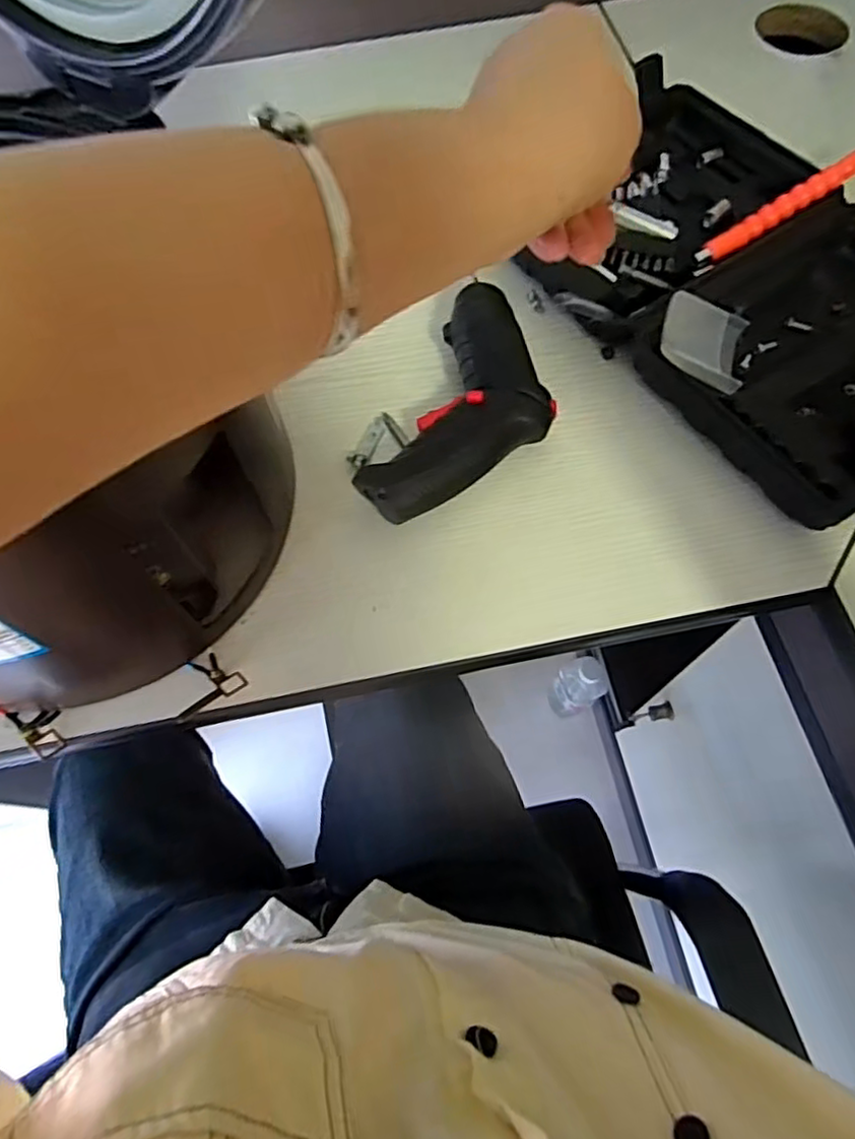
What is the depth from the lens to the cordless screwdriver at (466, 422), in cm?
39.9
